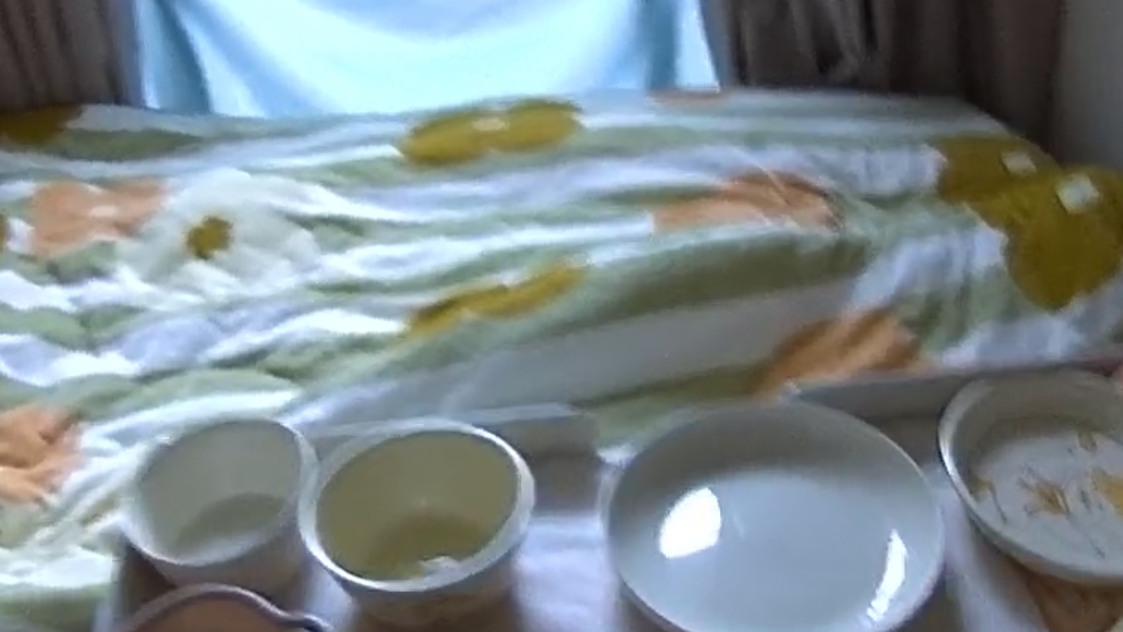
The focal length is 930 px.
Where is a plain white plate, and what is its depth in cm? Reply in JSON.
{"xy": [776, 533], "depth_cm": 49.9}
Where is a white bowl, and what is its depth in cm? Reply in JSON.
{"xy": [418, 512], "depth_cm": 48.4}
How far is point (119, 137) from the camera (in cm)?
134.2
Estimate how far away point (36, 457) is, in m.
0.821
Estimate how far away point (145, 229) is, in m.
1.088
